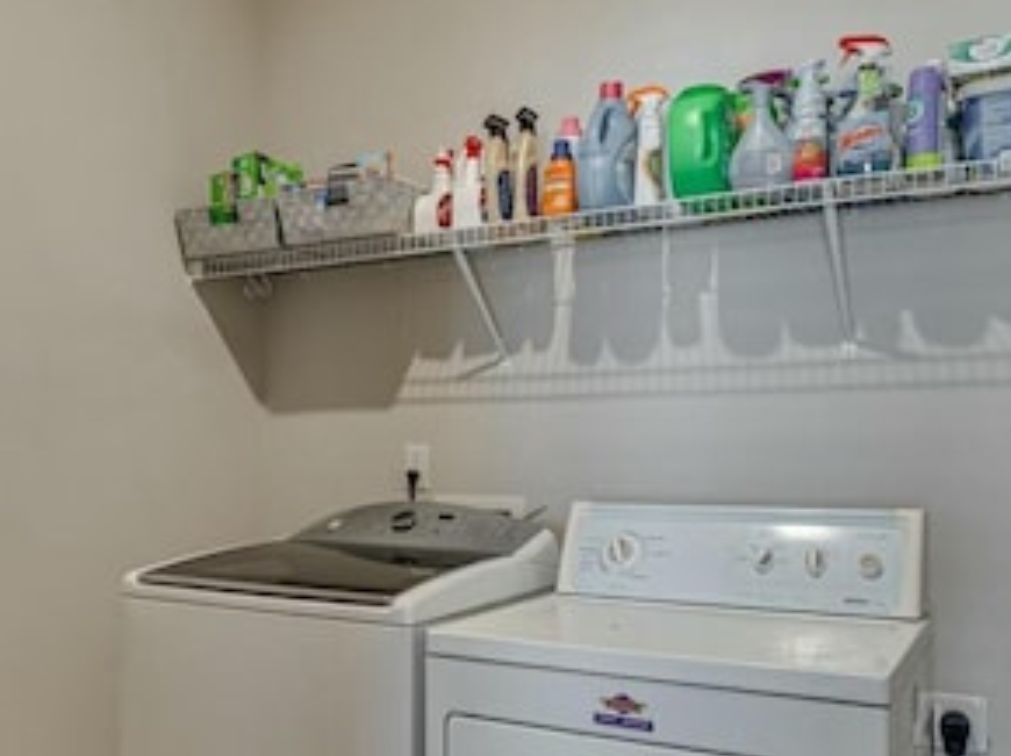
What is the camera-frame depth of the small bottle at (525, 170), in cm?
226.0
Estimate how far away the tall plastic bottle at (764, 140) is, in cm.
194.2
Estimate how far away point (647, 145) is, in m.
2.10
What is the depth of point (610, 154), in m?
2.15
